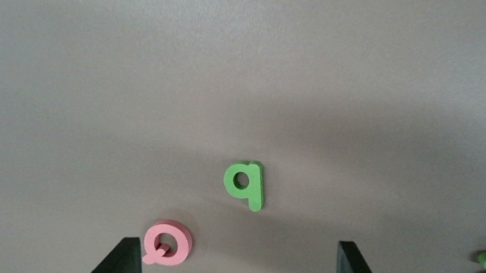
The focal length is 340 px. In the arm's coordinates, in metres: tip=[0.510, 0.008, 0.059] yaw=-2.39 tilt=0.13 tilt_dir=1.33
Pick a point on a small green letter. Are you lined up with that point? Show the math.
Small green letter: at (252, 191)
Going straight down, the gripper lands at: (254, 209)
Offset right in the picture ≈ 0.000 m
Offset up in the picture ≈ 0.013 m
Picture right, in the arm's axes = (cos(yaw), sin(yaw)) = (cos(-2.39), sin(-2.39)) = (-0.731, -0.683)
Picture up, in the arm's axes = (-sin(yaw), cos(yaw)) = (0.683, -0.731)
Move = offset right × picture right + offset up × picture up = 0.000 × (-0.731, -0.683) + 0.013 × (0.683, -0.731) = (0.009, -0.010) m
New position = tip + move = (0.510, 0.008) + (0.009, -0.010) = (0.519, -0.002) m
Length of the move = √(0.009² + (-0.010)²) = 0.013 m
Lined up (within 0.02 m)? 0.013 < 0.02, so yes
